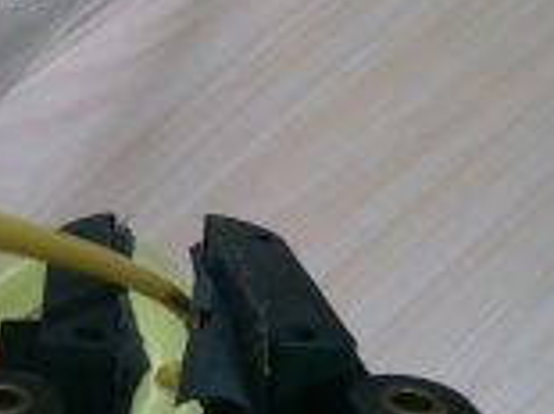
- depth at the point at x=402, y=326 (metres): 0.310
- depth at the point at x=444, y=23 (metres): 0.376
- the point at x=216, y=48 depth (from camera) (metres): 0.334
- farther object (the point at x=359, y=405 | the point at x=534, y=23): point at x=534, y=23
- viewer distance to the point at x=512, y=12 (metres): 0.391
- viewer distance to the point at x=444, y=112 (metres): 0.356
